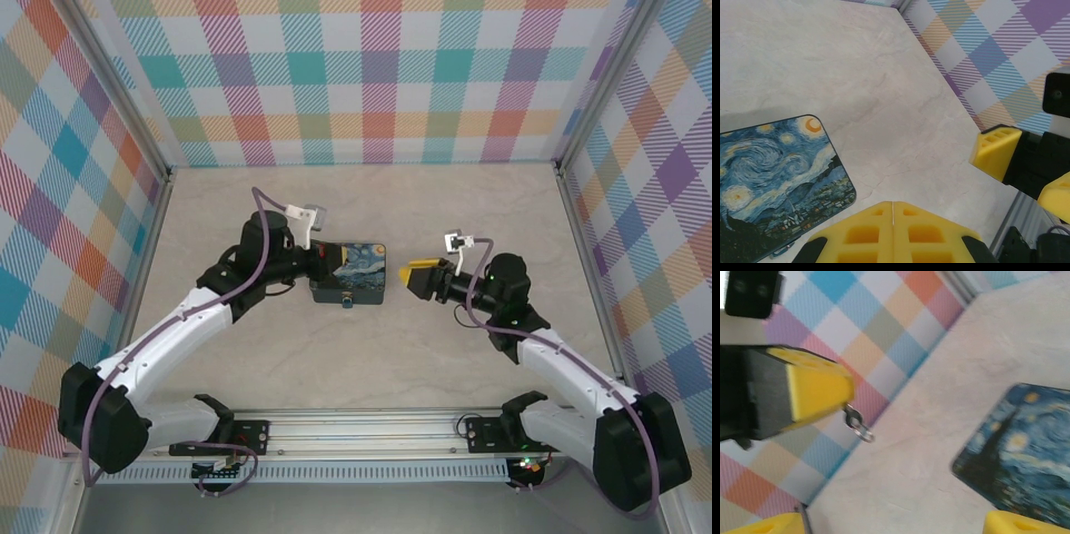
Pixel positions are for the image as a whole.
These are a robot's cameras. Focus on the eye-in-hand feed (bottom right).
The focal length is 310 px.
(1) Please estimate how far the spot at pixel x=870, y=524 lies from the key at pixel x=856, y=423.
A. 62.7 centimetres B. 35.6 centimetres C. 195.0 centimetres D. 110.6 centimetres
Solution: B.
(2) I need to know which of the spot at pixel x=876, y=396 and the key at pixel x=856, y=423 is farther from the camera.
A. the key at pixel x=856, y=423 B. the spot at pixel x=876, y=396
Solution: B.
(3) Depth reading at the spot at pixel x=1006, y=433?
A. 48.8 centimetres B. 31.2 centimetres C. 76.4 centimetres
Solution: B.
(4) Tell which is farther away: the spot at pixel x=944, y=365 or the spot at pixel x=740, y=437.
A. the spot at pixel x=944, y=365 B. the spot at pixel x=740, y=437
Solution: A.
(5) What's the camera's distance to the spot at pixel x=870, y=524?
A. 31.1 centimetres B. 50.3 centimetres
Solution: B.
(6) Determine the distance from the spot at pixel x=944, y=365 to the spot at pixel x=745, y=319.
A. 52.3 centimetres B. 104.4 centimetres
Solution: A.
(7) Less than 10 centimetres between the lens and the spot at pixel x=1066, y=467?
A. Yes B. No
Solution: B.
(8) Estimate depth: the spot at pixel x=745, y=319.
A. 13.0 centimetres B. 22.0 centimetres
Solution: B.
